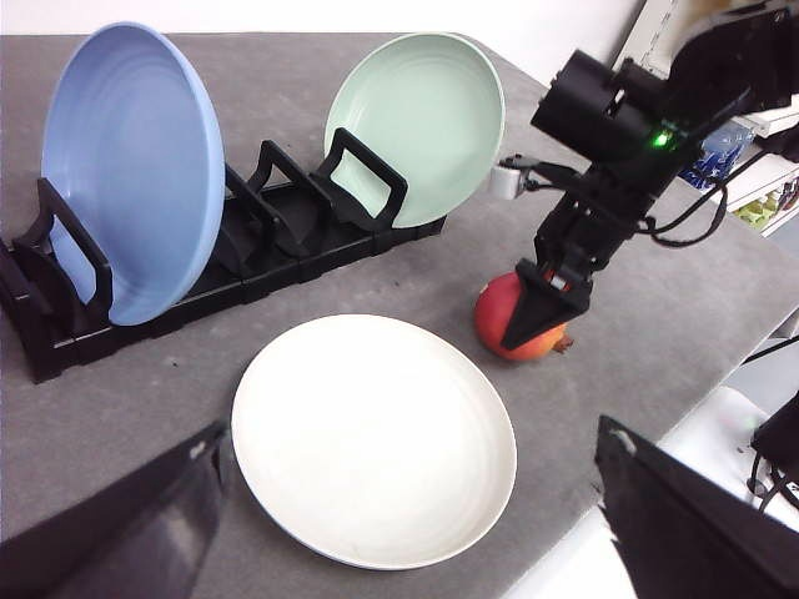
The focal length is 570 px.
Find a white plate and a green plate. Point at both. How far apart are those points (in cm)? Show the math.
White plate: pixel (376, 443), depth ≈ 41.8 cm
Green plate: pixel (422, 100), depth ≈ 60.7 cm
Difference in the image plane ≈ 32.1 cm
Depth difference = 60.7 - 41.8 = 18.9 cm
Distance = sqrt(difference in the image plane^2 + depth difference^2) = sqrt(32.1^2 + 18.9^2) = 37.3 cm
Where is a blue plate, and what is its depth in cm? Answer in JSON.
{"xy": [131, 152], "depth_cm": 42.2}
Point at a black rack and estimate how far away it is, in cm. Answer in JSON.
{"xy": [295, 236], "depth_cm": 54.2}
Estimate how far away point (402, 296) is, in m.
0.55
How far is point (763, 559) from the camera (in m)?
0.07
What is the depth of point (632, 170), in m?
0.41
